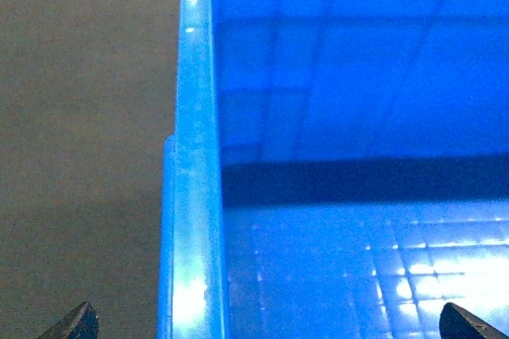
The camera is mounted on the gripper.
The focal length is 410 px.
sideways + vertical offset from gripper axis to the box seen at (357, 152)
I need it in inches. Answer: right by 3.8 / down by 2.0
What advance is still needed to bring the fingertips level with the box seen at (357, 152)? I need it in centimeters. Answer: 25.6
